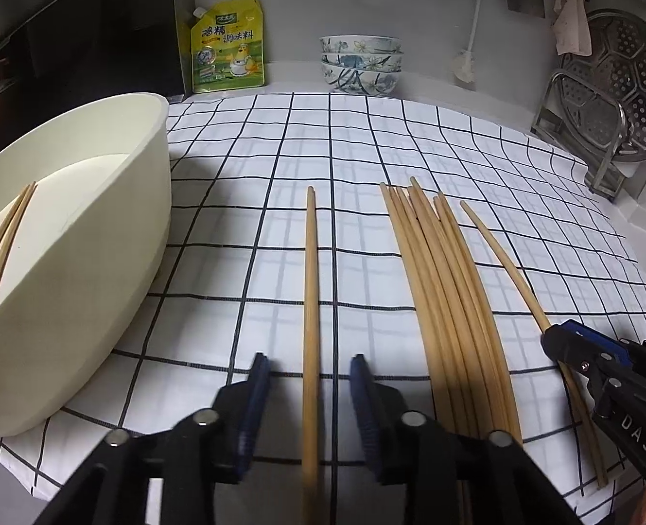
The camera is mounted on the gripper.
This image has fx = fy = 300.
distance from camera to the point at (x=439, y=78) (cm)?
Approximately 43.7 centimetres

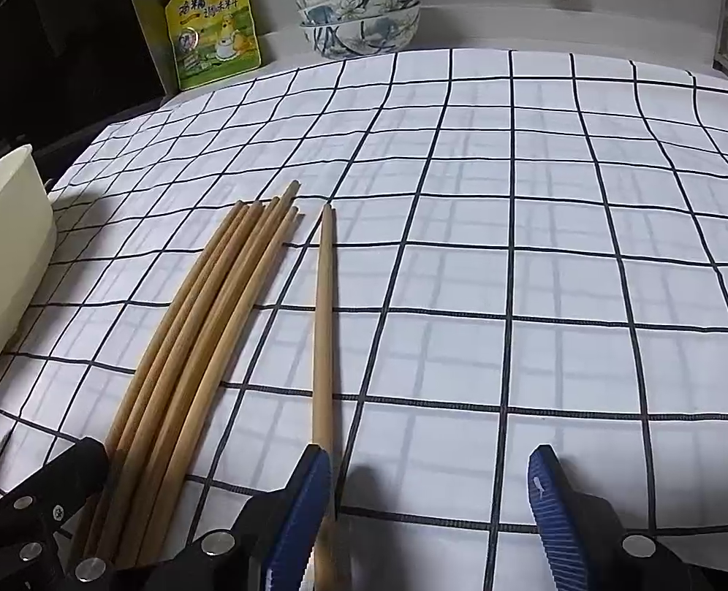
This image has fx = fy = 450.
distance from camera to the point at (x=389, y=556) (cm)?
Approximately 10.9 centimetres

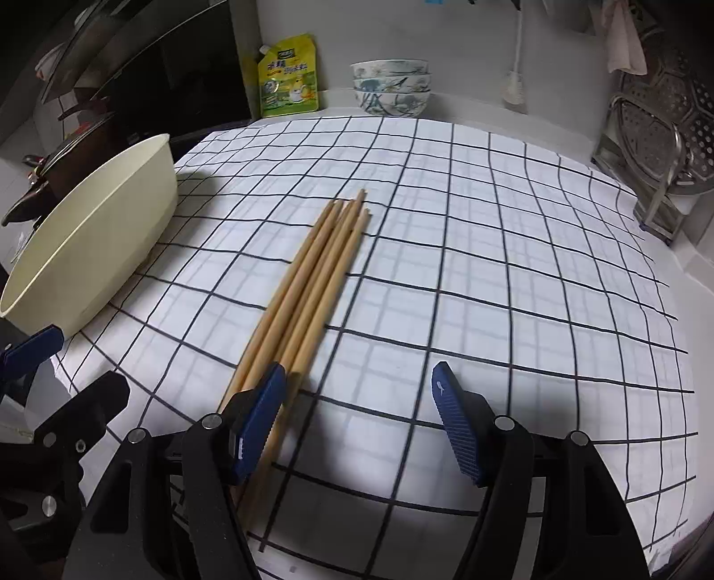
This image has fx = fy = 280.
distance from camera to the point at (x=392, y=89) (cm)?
Approximately 28.0 centimetres

